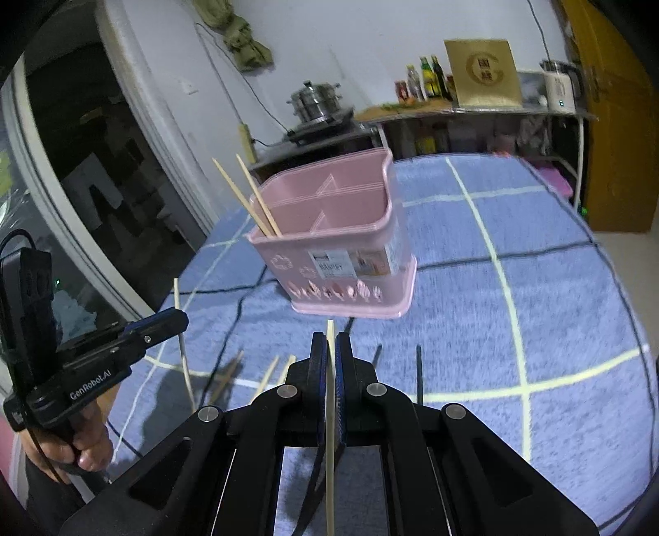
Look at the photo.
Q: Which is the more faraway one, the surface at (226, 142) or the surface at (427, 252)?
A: The surface at (226, 142).
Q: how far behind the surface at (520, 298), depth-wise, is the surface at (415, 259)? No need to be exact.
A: About 10 cm.
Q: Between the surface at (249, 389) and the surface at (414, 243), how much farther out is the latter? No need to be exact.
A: About 7 cm.
